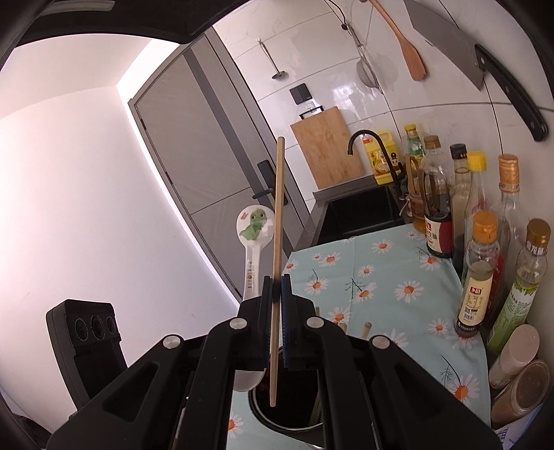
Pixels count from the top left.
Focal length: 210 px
Which is closer: point <312, 75>, point <92, 244>? Use a full sentence.
Answer: Between point <92, 244> and point <312, 75>, the nearer to the camera turns out to be point <312, 75>.
I'm wondering how far point <413, 135> is from point <300, 191>. Use a full sentence.
Answer: Going straight from point <300, 191> to point <413, 135> covers 74.2 cm.
How far does the camera sit from point <395, 315>? Use a full sentence.
Answer: The depth of point <395, 315> is 32.2 cm.
